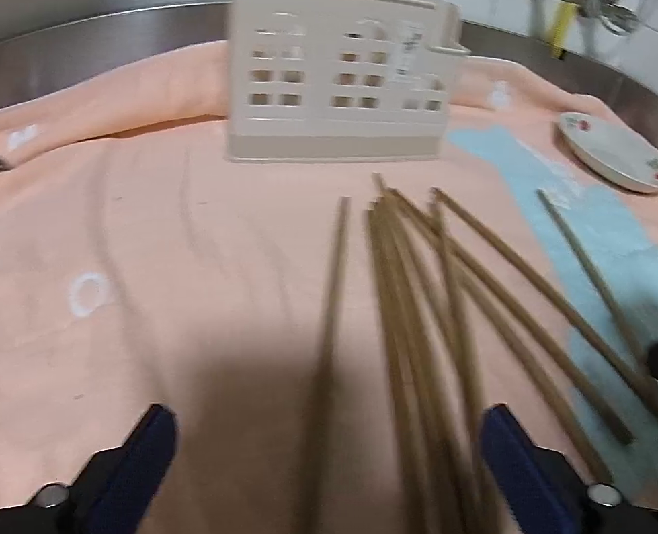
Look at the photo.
- viewer distance to the spot at pixel 597,68: 502 mm
- the spot at pixel 495,86 distance to camera: 468 mm
- direct distance the spot at pixel 495,86–the spot at pixel 119,248: 472 mm
- the spot at pixel 558,115 vs the spot at pixel 119,248 depth delta: 263 mm
- direct distance the spot at pixel 449,512–the spot at pixel 597,68: 671 mm
- the spot at pixel 165,264 to the spot at pixel 99,198 dist: 94 mm
